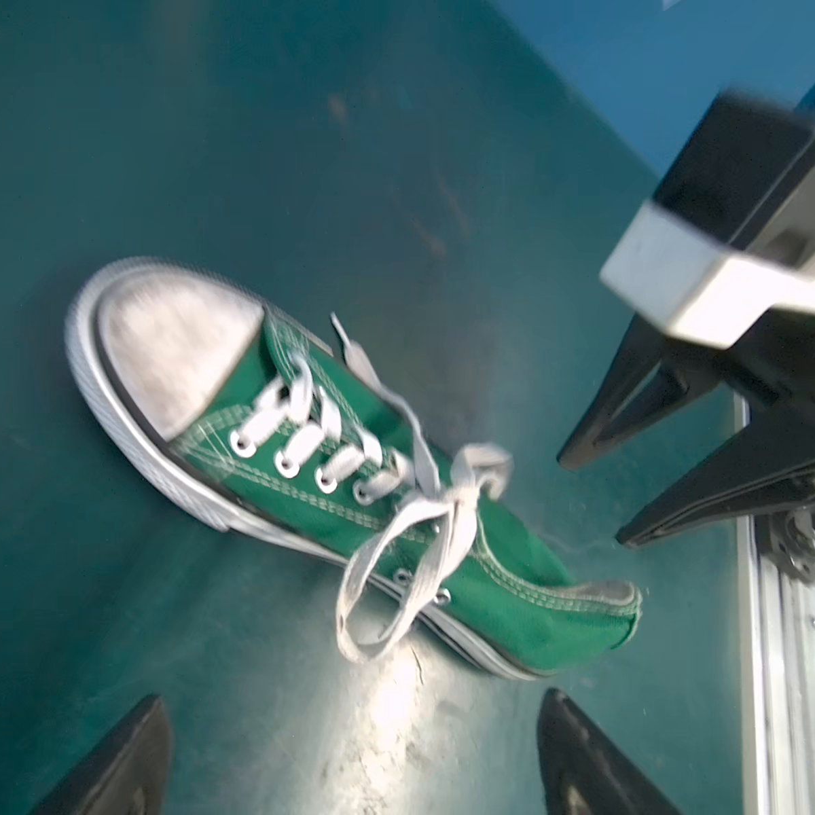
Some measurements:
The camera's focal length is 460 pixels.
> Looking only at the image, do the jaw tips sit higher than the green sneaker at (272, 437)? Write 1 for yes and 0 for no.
0
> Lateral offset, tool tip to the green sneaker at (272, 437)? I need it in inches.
1.1 in to the left
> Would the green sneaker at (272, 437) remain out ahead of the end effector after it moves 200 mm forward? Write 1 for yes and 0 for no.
0
